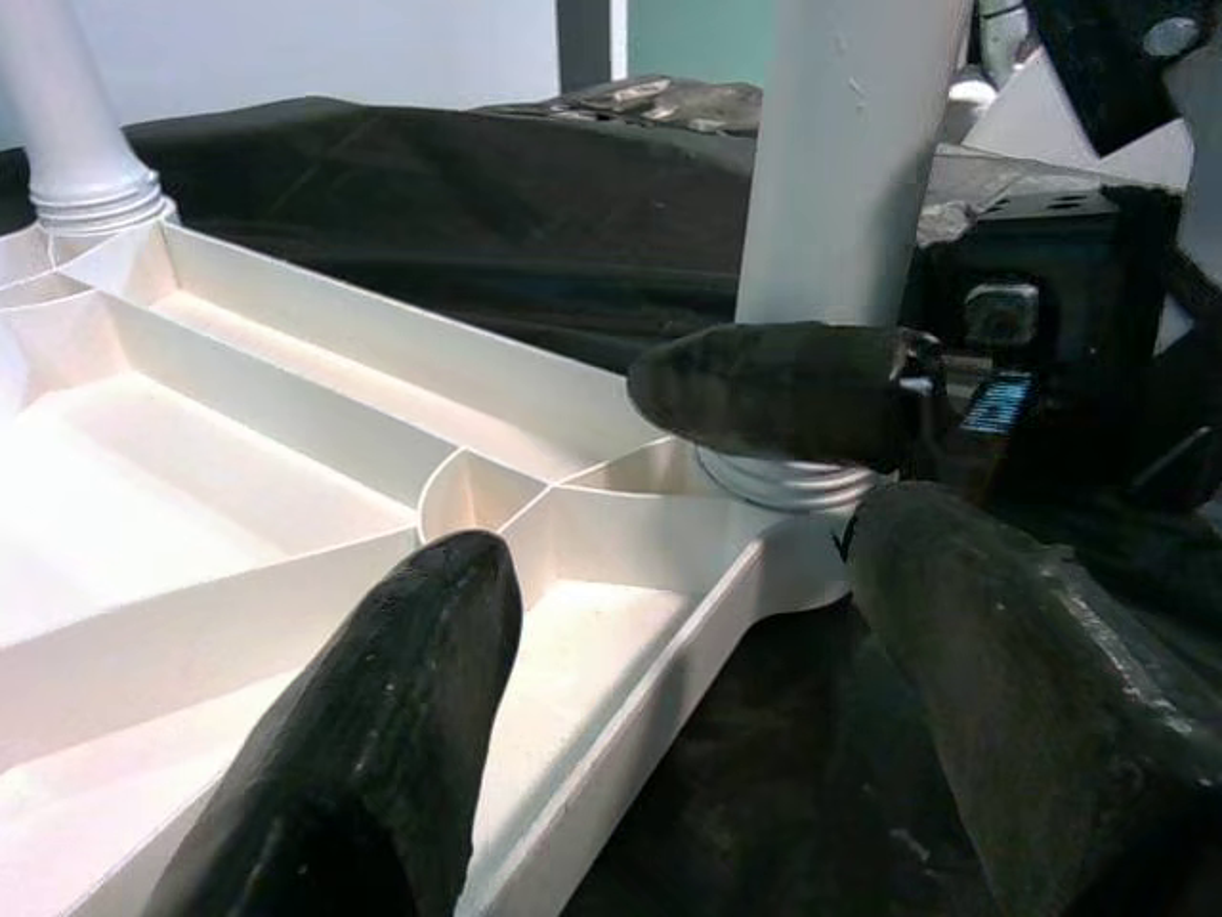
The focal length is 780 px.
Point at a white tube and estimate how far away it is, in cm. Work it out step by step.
Pixel: (863, 67)
Edge pixels: (761, 145), (926, 173)
Apparent size = √((926 − 761)² + (173 − 145)²) = 167 px
Physical size ≈ 3.1 cm
Distance from the camera = focal length × physical size ÷ apparent size = 780 × 3.1 ÷ 167 = 14.5 cm
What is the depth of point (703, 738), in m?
0.164
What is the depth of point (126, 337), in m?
0.273
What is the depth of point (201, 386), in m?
0.258
